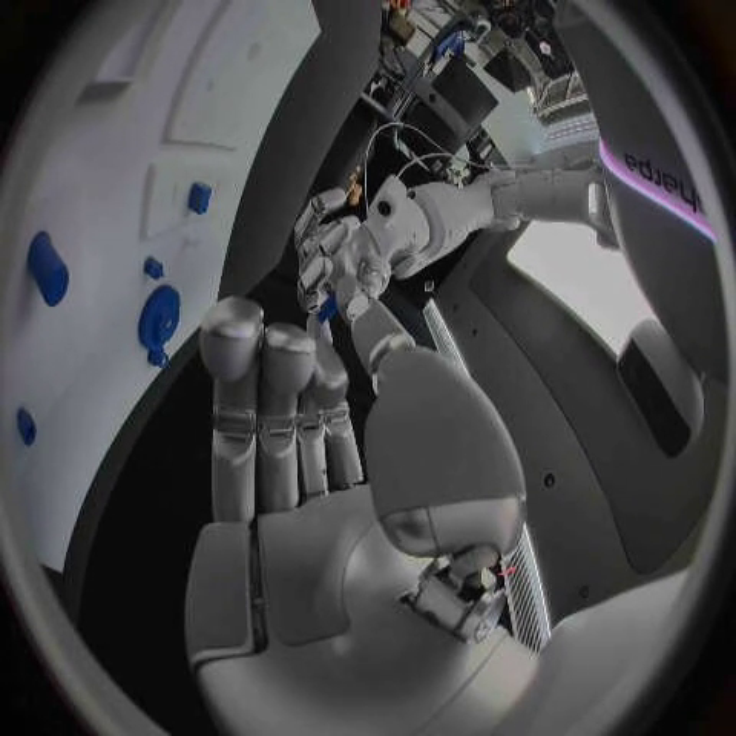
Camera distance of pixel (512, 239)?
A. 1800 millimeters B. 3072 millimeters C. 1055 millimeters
A
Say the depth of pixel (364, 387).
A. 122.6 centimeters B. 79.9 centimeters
A
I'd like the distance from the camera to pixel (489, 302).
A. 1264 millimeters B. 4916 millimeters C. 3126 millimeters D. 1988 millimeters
D
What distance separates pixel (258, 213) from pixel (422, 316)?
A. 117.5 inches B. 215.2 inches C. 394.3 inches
A
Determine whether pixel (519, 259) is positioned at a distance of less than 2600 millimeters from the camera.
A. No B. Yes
B
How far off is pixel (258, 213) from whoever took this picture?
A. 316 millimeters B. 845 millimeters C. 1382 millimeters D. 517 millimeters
A
